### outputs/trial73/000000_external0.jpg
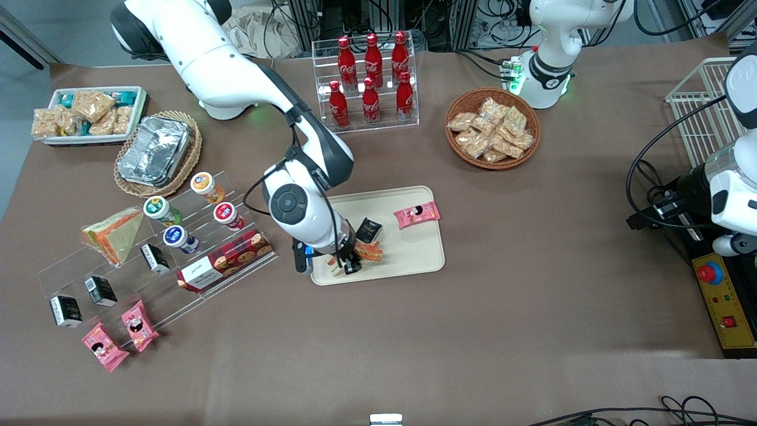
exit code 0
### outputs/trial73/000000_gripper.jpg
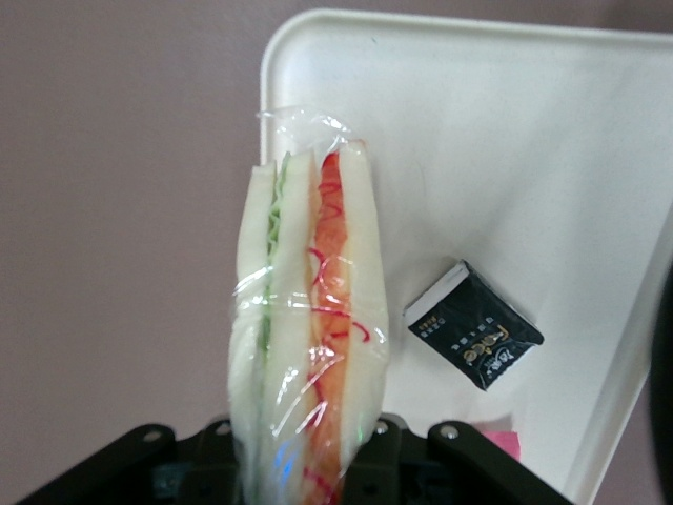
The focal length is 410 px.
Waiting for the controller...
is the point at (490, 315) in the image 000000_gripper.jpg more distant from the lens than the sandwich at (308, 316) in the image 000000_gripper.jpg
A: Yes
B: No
A
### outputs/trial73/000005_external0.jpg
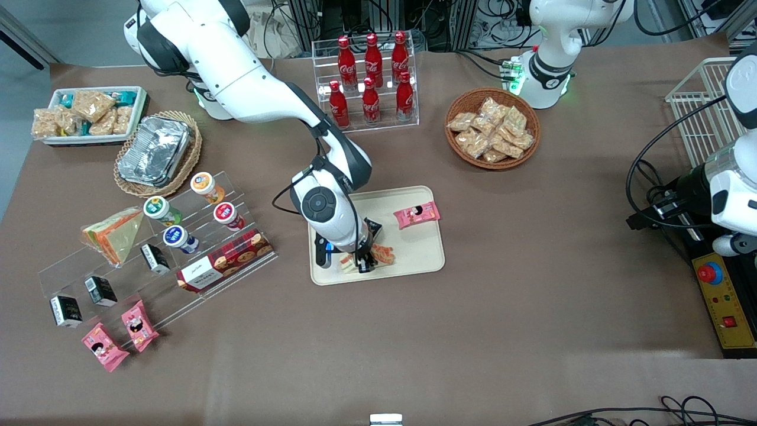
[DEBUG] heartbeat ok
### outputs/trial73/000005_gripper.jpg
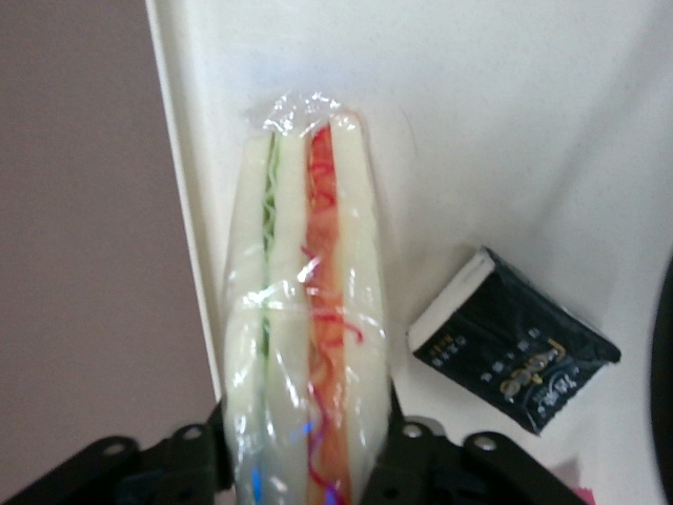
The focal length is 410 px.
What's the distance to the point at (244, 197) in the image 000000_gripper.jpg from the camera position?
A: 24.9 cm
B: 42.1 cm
A
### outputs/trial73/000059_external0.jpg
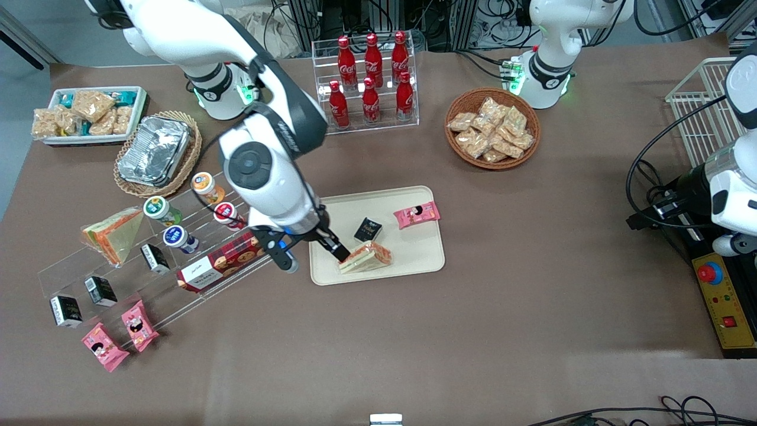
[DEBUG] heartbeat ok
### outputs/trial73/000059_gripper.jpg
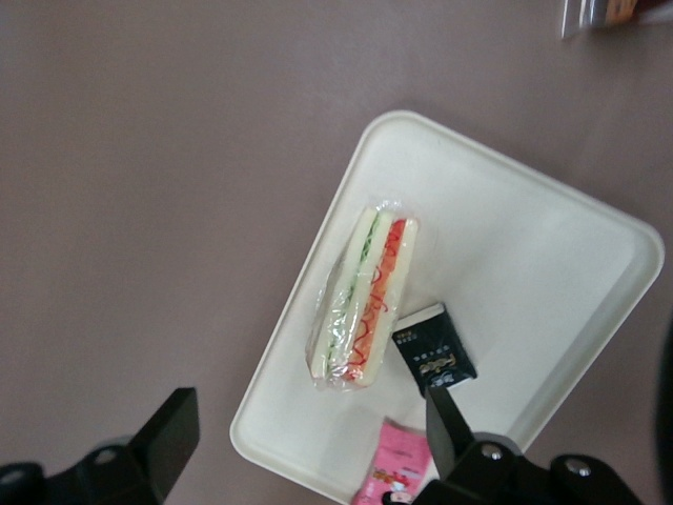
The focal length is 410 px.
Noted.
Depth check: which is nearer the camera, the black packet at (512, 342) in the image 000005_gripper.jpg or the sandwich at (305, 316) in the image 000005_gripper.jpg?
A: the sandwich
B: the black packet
A
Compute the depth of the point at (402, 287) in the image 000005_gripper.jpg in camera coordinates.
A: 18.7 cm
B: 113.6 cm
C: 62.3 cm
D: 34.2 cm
A
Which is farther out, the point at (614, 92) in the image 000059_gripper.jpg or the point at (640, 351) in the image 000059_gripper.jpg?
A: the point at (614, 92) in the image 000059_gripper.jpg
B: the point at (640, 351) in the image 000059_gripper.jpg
B
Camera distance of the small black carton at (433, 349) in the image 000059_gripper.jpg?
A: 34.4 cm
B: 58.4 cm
A
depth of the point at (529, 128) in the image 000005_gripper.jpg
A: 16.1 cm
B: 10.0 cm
A
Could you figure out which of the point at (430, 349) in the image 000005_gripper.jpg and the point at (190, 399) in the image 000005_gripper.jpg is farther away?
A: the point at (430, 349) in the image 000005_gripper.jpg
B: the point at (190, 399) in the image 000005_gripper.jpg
B
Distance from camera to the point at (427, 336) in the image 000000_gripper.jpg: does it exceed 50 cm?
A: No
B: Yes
A
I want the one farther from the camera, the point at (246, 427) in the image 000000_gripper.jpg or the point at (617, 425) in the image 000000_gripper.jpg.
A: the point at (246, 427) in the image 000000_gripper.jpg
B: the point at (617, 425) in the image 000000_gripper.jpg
B
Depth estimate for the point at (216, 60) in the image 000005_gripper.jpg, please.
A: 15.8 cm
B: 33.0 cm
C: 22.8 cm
A
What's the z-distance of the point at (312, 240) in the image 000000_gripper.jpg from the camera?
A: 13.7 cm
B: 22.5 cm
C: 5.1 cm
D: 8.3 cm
A
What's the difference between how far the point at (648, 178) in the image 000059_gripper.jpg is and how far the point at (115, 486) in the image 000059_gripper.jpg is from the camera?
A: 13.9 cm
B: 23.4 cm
B
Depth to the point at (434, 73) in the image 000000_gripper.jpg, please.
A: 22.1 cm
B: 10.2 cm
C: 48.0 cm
A
